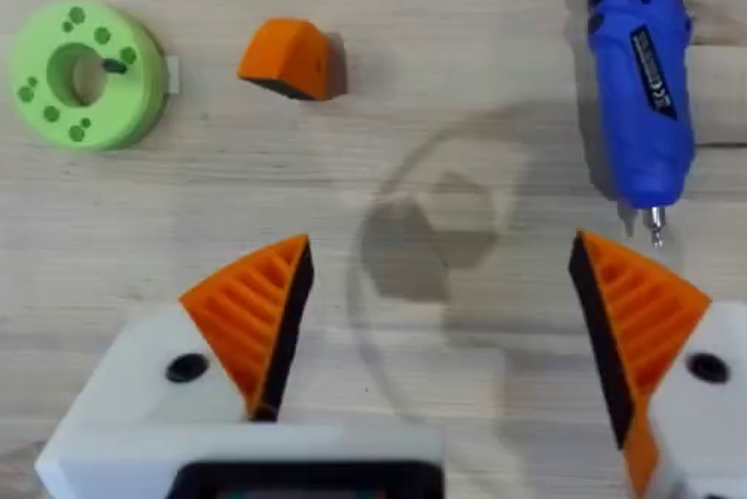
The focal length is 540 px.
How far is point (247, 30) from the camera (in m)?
0.34
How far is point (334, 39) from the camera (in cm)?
33.4
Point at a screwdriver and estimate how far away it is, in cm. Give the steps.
Location: (640, 23)
Opposite edges: (600, 107), (688, 96)
Size in the image = √((688 − 600)² + (107 − 96)²) = 89 px
Physical size ≈ 4.5 cm
Distance = focal length × physical size / size in the image = 540 × 4.5 / 89 = 27.3 cm
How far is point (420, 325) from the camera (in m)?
0.35
